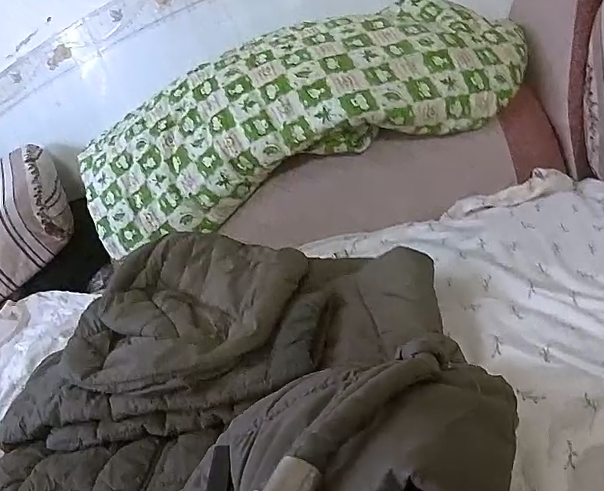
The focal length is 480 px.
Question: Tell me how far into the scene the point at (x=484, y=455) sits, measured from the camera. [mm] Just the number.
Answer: 74

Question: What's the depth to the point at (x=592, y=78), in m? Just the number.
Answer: 0.628

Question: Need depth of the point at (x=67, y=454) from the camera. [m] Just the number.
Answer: 0.402

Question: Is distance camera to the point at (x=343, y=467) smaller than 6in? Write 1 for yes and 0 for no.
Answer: 1

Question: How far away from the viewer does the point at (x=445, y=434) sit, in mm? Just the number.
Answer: 75

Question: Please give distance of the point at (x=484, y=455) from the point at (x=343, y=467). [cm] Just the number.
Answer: 2.5

